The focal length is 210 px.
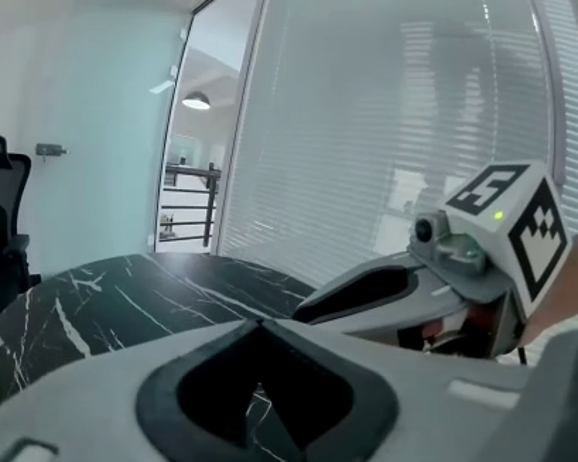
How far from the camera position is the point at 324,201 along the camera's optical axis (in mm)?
697

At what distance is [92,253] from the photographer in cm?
119.6

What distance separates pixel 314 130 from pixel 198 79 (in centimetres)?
209.9

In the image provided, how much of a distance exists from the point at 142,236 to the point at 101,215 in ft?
1.256

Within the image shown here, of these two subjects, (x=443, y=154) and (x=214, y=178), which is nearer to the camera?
(x=443, y=154)

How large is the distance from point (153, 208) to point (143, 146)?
20.17 inches

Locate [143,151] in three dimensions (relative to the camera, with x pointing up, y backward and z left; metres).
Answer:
(0.602, -1.317, 1.098)

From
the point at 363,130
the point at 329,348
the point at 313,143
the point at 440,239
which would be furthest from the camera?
the point at 313,143

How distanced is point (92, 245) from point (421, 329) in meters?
1.861

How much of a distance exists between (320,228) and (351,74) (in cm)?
53.0

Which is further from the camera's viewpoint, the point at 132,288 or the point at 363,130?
the point at 363,130

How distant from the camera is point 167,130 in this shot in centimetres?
140.9

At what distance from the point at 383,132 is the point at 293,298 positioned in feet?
1.791

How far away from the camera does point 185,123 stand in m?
2.126

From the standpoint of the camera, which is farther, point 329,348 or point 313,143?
point 313,143

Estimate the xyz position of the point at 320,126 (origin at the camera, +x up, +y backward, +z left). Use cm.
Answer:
(35.6, -67.9, -11.3)

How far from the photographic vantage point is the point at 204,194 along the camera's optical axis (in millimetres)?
2241

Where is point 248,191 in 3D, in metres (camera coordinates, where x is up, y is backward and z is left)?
(0.169, -0.876, 0.173)

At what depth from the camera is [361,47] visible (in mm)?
560

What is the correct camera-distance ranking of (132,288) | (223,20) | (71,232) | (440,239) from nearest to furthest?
(440,239) → (132,288) → (71,232) → (223,20)

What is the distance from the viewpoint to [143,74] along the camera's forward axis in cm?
109.9

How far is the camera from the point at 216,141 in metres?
2.452

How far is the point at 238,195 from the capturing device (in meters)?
0.910
